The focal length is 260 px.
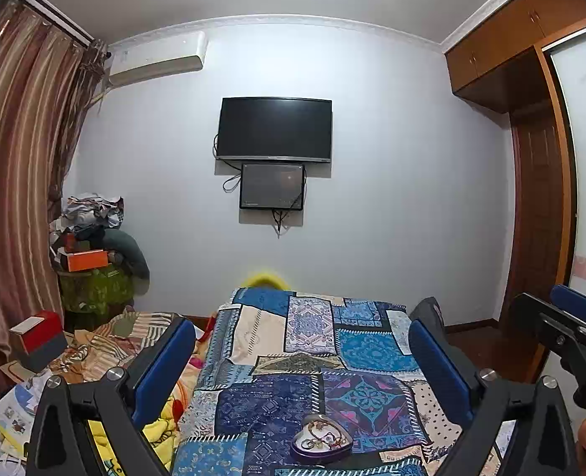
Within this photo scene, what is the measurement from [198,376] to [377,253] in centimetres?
141.3

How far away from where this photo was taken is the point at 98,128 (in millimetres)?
1515

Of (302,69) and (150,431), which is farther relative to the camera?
(302,69)

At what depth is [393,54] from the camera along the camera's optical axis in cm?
153.8

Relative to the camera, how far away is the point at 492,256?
1.733 m

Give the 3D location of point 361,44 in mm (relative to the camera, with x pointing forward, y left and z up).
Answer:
(1524, -509, 1513)

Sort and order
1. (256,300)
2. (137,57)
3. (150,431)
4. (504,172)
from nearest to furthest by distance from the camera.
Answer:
(150,431) → (256,300) → (137,57) → (504,172)

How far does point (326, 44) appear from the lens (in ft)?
4.988

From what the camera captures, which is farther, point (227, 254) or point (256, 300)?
point (227, 254)

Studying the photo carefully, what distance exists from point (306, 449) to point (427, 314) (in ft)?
5.179

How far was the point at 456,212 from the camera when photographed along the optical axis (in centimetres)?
167.8

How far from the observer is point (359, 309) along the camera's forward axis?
0.978 m

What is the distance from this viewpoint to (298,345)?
0.774m

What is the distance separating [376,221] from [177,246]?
136.8cm

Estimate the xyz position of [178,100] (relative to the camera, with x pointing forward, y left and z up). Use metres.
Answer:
(1.534, 0.838, 1.001)

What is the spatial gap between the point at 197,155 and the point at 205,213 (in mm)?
400

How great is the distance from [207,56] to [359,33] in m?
1.192

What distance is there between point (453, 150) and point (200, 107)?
6.252ft

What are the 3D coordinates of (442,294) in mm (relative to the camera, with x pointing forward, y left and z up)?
(1749, -1177, -438)

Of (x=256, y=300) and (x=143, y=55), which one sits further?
(x=143, y=55)

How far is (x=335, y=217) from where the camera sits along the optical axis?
5.430 feet

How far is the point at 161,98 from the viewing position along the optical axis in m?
1.526

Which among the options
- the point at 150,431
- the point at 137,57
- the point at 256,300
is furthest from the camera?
the point at 137,57
